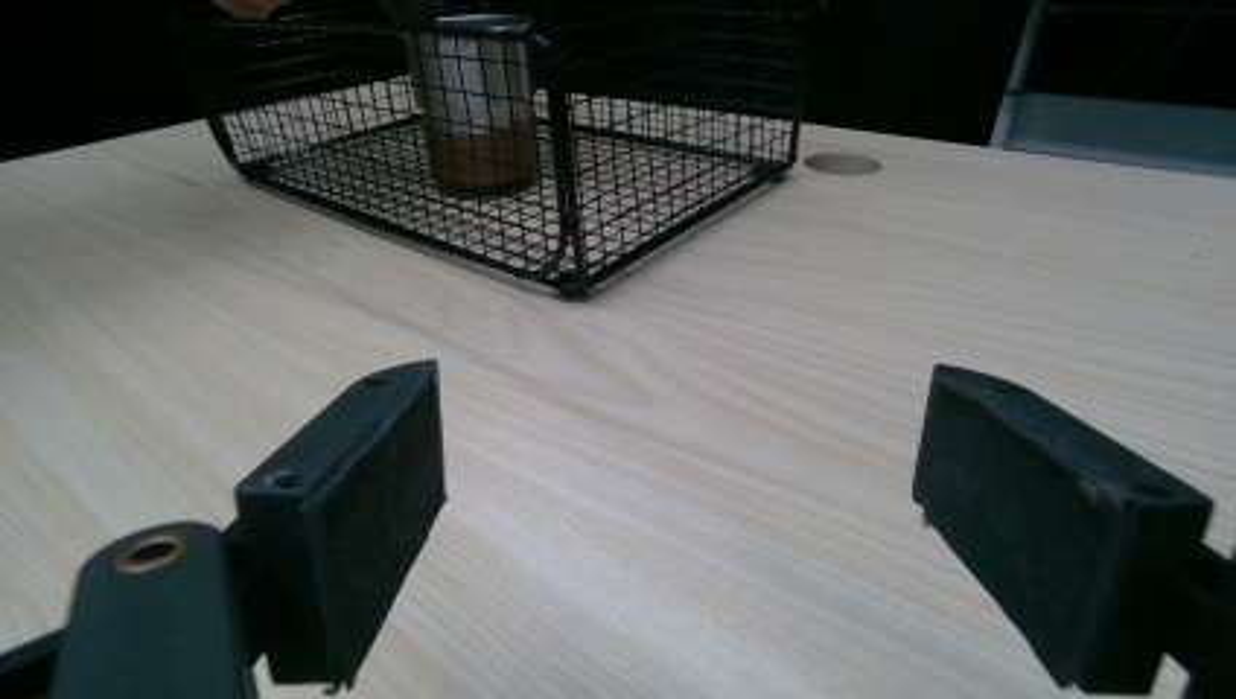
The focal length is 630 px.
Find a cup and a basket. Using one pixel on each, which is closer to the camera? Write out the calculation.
Cup: at (464, 97), depth ≈ 34.6 cm
Basket: at (715, 138), depth ≈ 46.8 cm
Comparison: 34.6 < 46.8
Answer: cup
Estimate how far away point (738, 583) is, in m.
0.16
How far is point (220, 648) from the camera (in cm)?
4.7
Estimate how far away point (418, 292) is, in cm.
28.9
